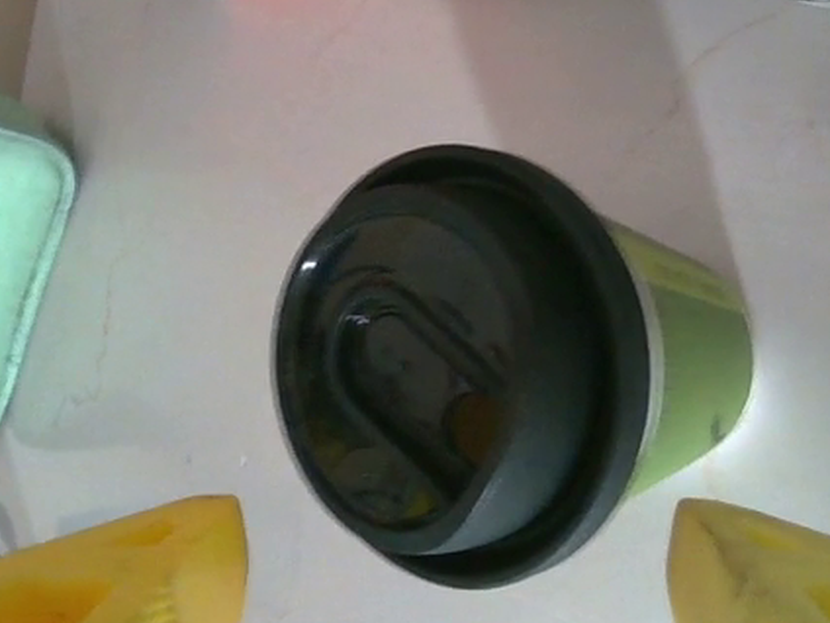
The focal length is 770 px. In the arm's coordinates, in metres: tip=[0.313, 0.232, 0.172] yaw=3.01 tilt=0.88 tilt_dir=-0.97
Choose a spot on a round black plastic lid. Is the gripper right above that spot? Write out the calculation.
Round black plastic lid: at (457, 359)
Spot straight below the gripper: (812, 444)
Gap right in the image ≈ -0.028 m
Gap up in the image ≈ 0.022 m
Image right, in the arm's axes = (cos(yaw), sin(yaw)) = (cos(3.01), sin(3.01)) = (-0.991, 0.131)
Image up, in the arm's axes = (-sin(yaw), cos(yaw)) = (-0.131, -0.991)
Move = gap right × image right + gap up × image up = -0.028 × (-0.991, 0.131) + 0.022 × (-0.131, -0.991) = (0.025, -0.025) m
Goal = tip + move = (0.313, 0.232) + (0.025, -0.025) = (0.338, 0.207) m
Distance to move = √(0.025² + (-0.025)²) = 0.035 m
Lined up (within 0.02 m)? 0.035 ≥ 0.02, so no
